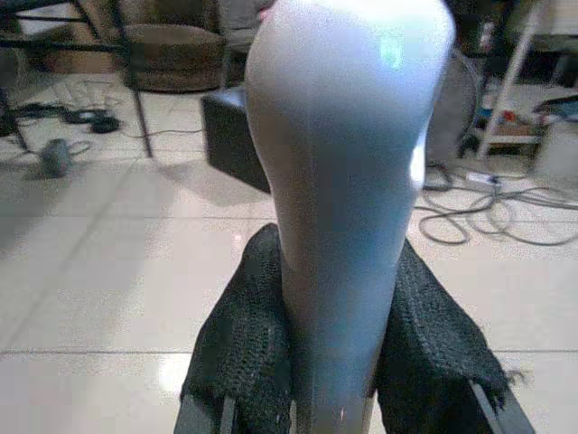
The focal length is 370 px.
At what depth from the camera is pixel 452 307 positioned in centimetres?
6.1

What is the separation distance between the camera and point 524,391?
77.9 centimetres

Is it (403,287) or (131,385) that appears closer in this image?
(403,287)

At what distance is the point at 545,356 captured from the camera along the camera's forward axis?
842 mm

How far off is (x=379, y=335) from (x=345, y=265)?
0.019 metres

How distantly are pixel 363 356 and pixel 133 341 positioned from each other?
34.71 inches

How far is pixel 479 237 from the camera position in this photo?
1.162m

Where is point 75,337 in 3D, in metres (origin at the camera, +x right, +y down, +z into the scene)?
(-0.491, 0.267, 0.826)

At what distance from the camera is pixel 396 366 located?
0.201ft

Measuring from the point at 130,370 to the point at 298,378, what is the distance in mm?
840

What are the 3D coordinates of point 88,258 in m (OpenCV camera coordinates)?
(-0.564, 0.106, 1.007)

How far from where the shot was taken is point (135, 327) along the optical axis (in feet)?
2.786

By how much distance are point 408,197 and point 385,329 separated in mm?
25

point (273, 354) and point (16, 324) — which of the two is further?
point (16, 324)

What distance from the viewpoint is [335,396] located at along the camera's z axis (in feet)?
0.228

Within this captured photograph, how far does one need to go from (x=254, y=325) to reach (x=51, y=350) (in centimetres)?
94.9

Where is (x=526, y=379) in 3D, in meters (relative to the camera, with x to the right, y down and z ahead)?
(0.512, 0.350, 0.800)

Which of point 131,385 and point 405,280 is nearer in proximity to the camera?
point 405,280

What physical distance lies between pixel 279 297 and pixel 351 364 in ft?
0.060

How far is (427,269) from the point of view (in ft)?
0.223

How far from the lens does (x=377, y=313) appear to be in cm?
6.1
